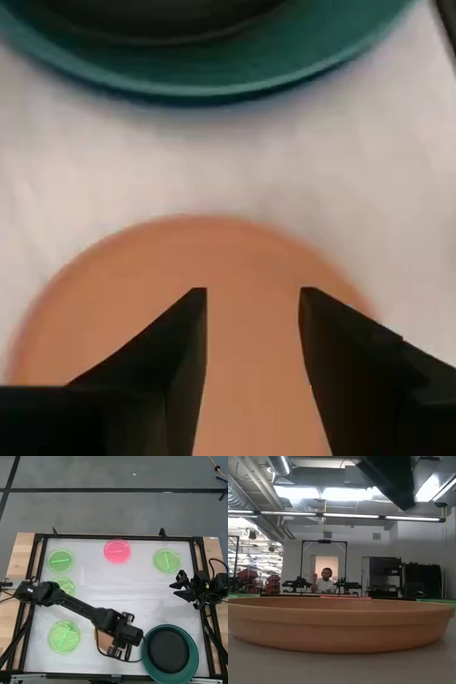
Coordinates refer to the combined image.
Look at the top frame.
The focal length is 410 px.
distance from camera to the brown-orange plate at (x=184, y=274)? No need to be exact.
21 cm
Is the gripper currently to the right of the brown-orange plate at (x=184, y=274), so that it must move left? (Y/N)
Y
